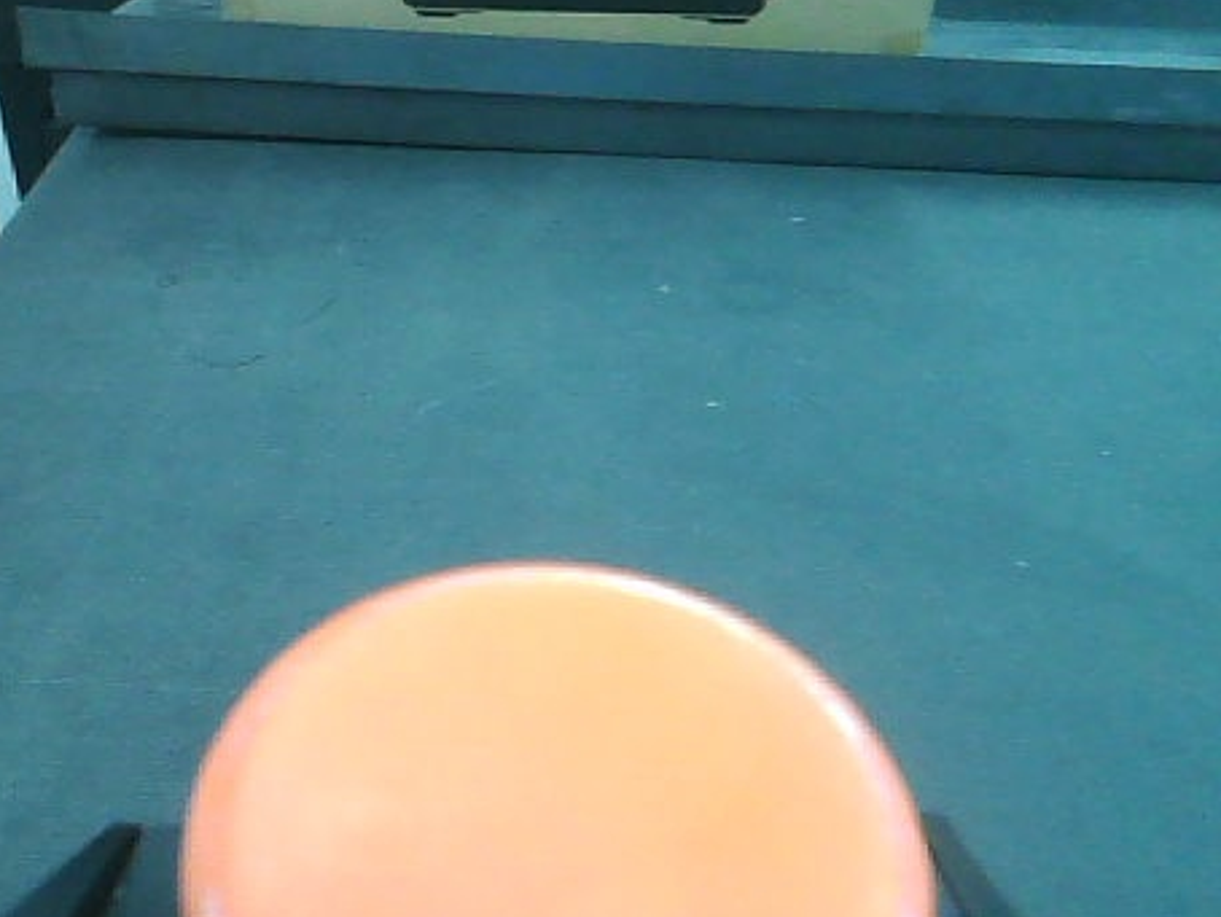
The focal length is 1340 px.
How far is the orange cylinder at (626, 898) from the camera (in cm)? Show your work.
Physical size ≈ 4.7 cm
Endpoints: (184, 898), (931, 898)
Size in the image = 931 - 184 = 747 px
Distance from the camera = focal length · physical size / size in the image = 1340 · 4.7 / 747 = 8.4 cm
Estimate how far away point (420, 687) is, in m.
0.096
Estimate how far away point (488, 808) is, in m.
0.088
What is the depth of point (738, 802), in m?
0.089
